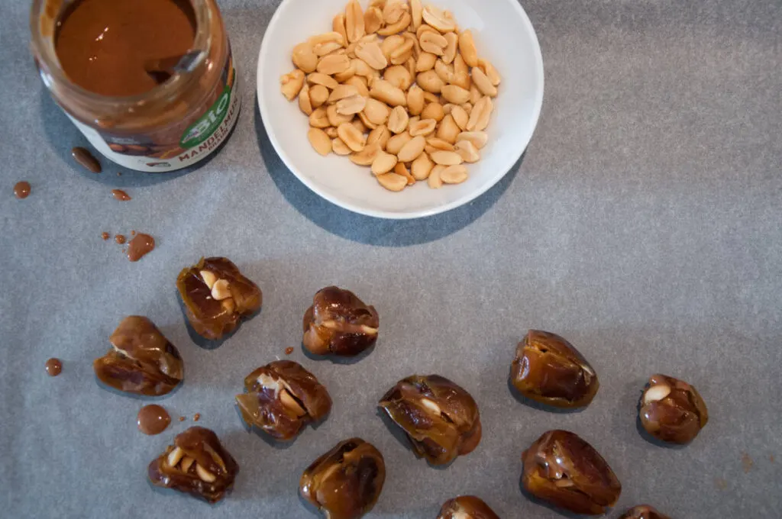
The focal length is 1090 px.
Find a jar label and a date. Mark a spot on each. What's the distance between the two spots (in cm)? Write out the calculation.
Jar label: at (182, 140), depth: about 43.1 cm
Date: at (434, 417), depth: about 43.7 cm
Gap in the image plane: about 14.9 cm
Depth gap = 43.7 - 43.1 = 0.6 cm
Distance = sqrt(gap in the image plane^2 + depth gap^2) = sqrt(14.9^2 + 0.6^2) = 14.9 cm
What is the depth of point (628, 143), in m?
0.48
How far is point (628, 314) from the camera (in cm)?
47.1
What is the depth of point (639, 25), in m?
0.49
